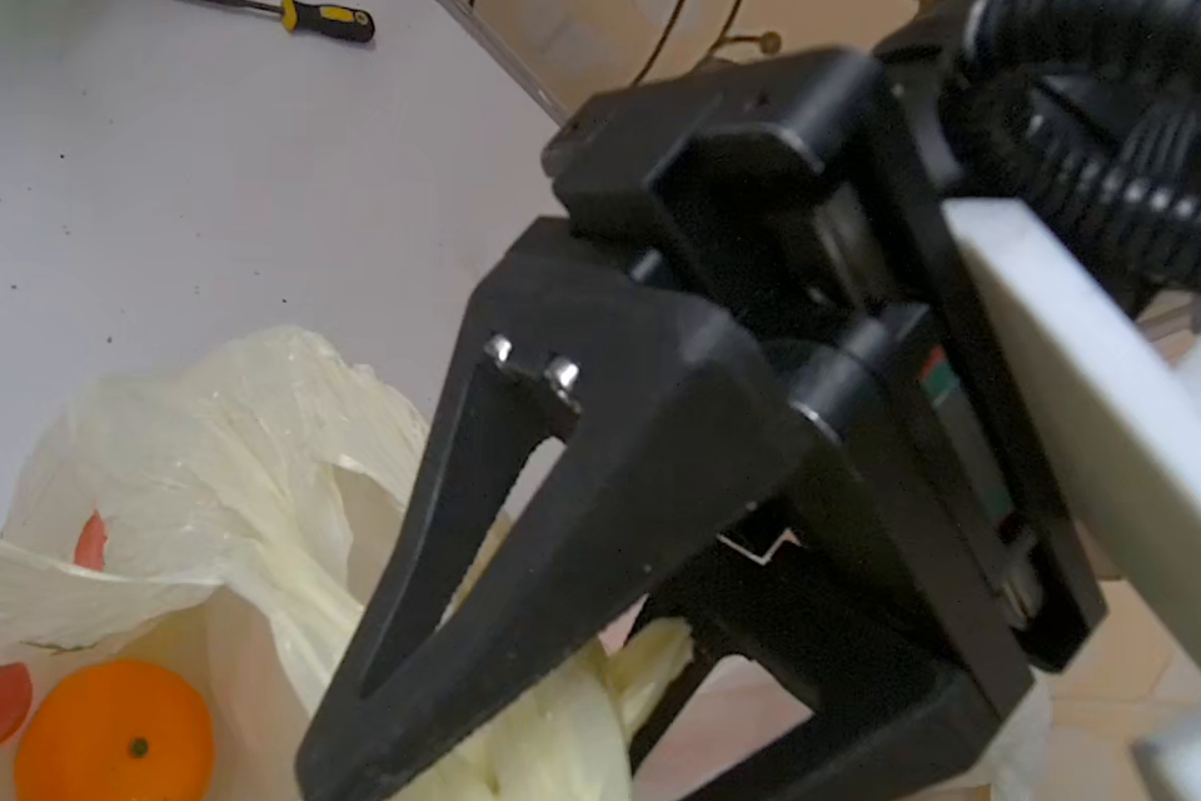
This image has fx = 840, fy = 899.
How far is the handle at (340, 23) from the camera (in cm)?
53.7
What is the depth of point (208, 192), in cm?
48.4
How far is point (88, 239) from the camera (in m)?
0.437
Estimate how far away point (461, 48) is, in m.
0.636
